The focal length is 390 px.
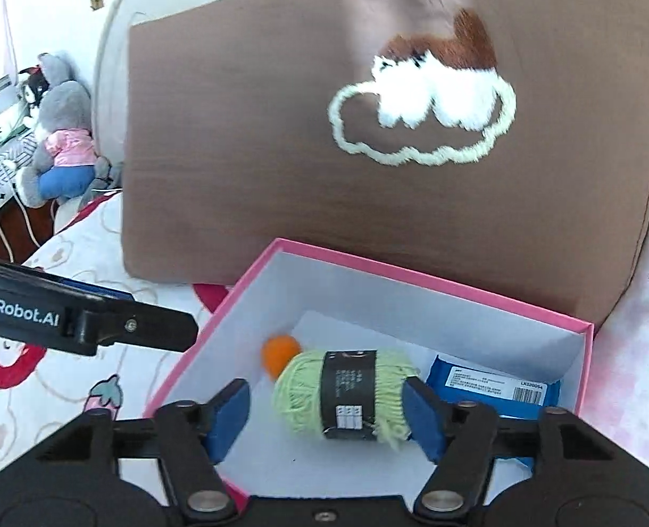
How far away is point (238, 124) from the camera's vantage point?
0.370 meters

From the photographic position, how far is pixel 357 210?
1.086 feet

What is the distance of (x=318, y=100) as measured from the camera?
1.052 ft

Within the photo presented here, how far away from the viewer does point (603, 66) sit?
0.187 m

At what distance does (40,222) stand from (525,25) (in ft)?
4.101

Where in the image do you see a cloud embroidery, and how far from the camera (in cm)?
[382,115], 29.2 cm

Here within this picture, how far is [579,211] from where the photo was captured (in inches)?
9.38

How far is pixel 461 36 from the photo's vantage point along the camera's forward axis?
0.774 feet

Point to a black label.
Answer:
(344, 394)

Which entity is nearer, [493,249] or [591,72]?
[591,72]

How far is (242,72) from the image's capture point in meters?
0.361

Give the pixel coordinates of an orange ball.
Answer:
[279,352]

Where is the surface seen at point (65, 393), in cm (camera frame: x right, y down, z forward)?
(-33.9, 16.2, 41.7)

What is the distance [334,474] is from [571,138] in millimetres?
323

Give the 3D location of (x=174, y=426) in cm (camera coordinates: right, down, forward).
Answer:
(-3.4, 3.7, 8.1)

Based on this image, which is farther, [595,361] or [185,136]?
[185,136]

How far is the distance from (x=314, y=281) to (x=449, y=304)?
0.445 feet

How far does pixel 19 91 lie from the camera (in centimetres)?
100.4

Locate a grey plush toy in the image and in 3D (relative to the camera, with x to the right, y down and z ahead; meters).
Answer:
[60, 136], at (-0.706, -0.358, 0.859)

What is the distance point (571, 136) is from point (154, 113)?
0.445m

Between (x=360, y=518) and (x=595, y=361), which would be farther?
(x=595, y=361)
